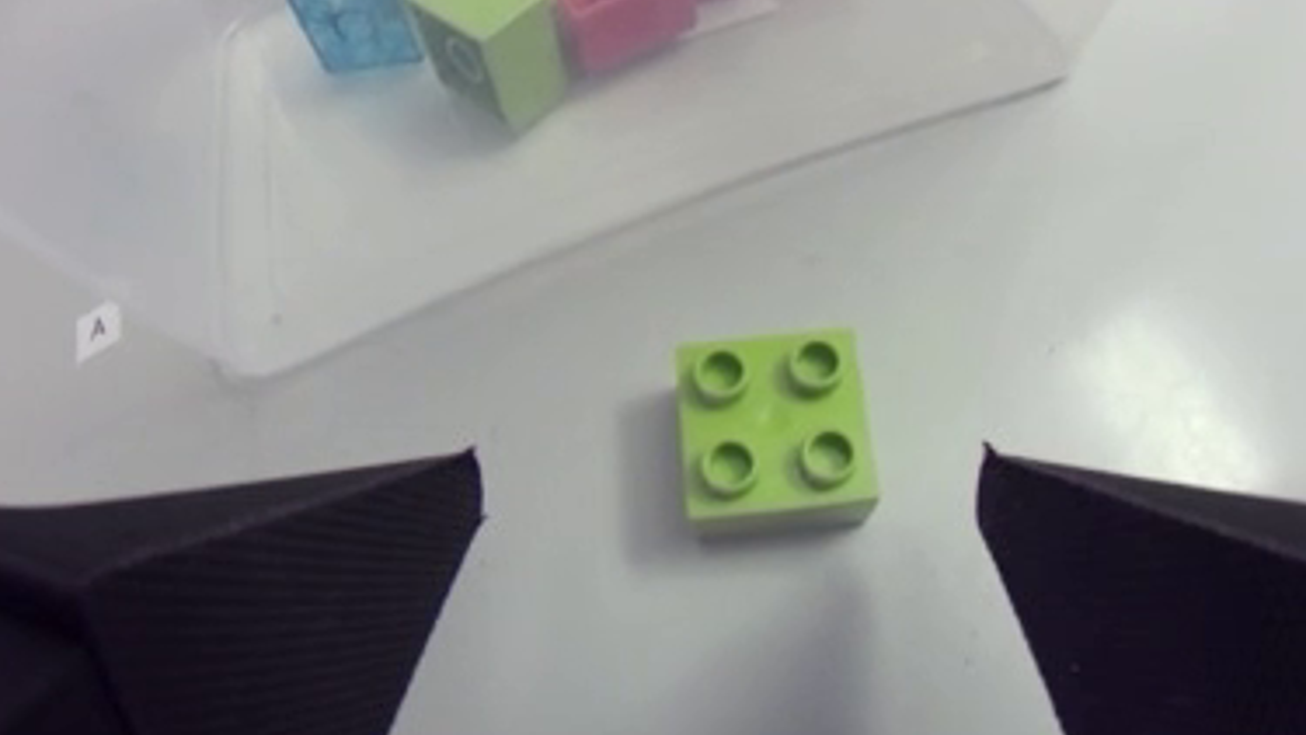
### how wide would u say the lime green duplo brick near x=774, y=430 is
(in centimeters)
3.2 cm wide.

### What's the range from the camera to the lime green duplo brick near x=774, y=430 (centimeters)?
It's roughly 12.9 cm from the lens.

